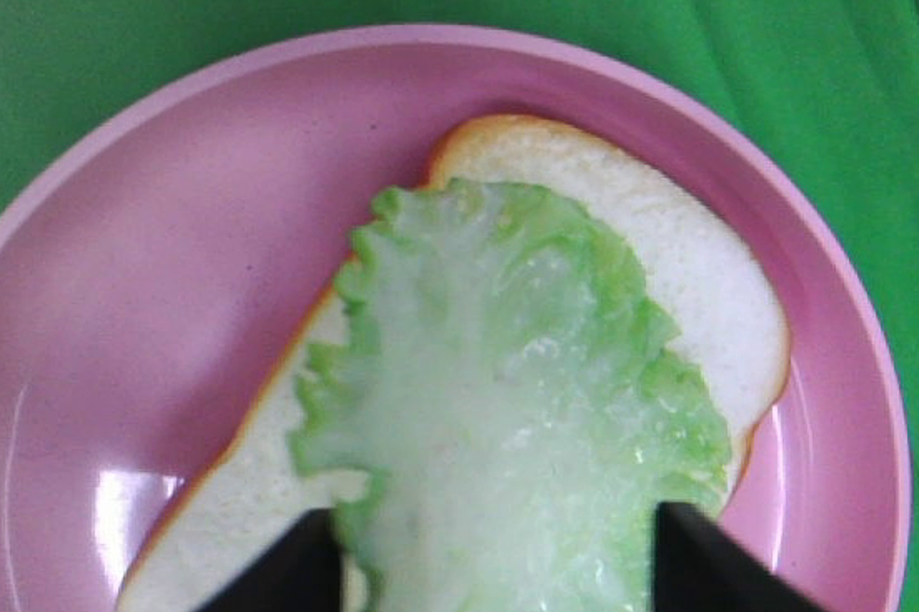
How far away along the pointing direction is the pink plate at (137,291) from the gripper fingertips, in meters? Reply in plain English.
Along the gripper's pointing direction, the pink plate at (137,291) lies ahead of the fingertips by 0.060 m.
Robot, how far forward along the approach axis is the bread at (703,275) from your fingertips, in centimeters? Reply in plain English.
The gripper's remaining advance to be level with the bread at (703,275) is 7.0 cm.
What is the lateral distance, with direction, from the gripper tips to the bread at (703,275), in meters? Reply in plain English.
The left/right gap between the gripper fingers and the bread at (703,275) measures 0.046 m to the right.
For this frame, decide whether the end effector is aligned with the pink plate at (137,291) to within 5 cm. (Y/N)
N
